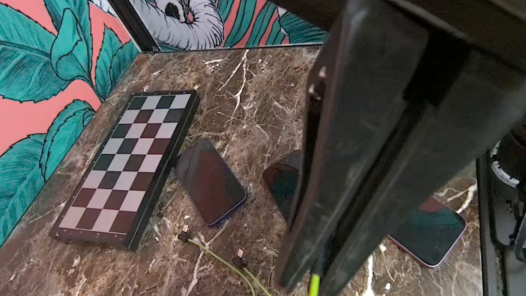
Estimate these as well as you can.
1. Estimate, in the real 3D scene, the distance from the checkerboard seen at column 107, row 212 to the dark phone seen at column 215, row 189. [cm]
around 16.2 centimetres
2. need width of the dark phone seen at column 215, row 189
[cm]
around 7.0 centimetres
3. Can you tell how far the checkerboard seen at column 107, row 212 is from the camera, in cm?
around 45.9 centimetres
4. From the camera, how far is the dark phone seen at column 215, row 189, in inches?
around 18.2 inches
